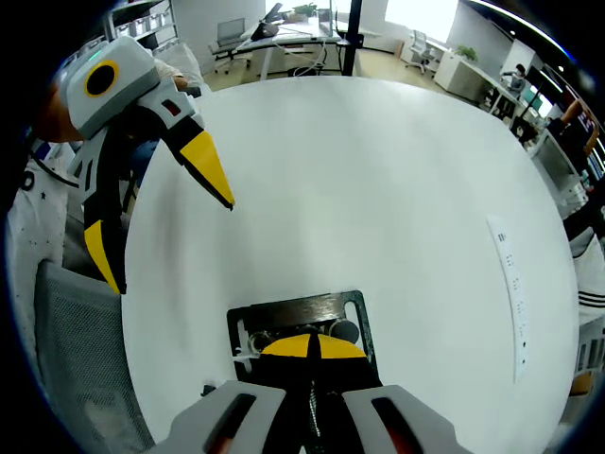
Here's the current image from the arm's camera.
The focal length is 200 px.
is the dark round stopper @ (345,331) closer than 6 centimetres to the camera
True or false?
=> false
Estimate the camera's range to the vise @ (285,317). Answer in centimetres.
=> 14.7 centimetres, roughly.
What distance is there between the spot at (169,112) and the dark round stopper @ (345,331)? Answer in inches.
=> They're about 7.9 inches apart.
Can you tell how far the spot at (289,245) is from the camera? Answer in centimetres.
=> The camera is 21.7 centimetres from the spot at (289,245).
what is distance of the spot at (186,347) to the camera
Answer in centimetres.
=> The camera is 16.7 centimetres from the spot at (186,347).
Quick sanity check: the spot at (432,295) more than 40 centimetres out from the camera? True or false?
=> false
